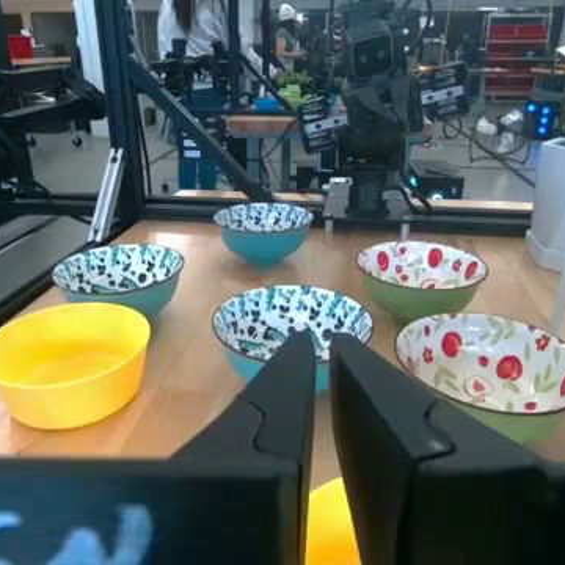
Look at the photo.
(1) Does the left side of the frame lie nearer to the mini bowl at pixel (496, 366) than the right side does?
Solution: no
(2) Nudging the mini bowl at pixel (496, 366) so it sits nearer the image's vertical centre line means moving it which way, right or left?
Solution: left
